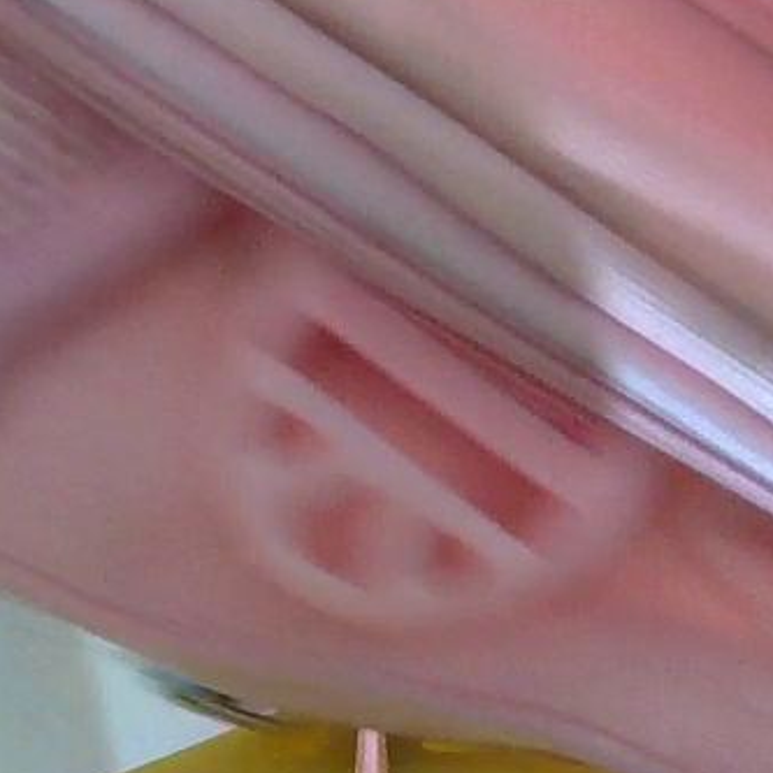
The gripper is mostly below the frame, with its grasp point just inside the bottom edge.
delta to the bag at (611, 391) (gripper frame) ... right 2 cm, up 4 cm, back 0 cm
